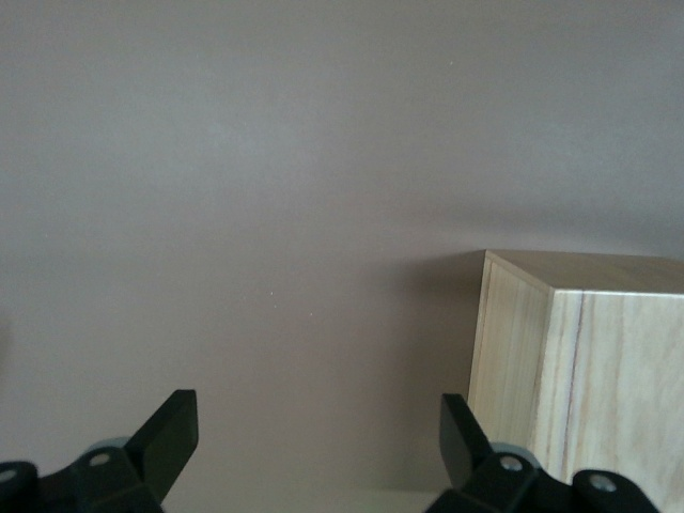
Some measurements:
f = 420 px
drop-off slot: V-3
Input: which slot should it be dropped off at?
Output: slot V-3
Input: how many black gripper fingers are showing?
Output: two gripper fingers are showing.
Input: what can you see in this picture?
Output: there's a pale wooden box, a plain greyish surface and the black gripper fingers at the bottom.
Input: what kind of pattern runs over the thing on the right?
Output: it has streaky wood grain, with one darker line running down the front.
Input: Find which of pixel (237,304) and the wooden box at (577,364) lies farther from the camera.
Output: pixel (237,304)
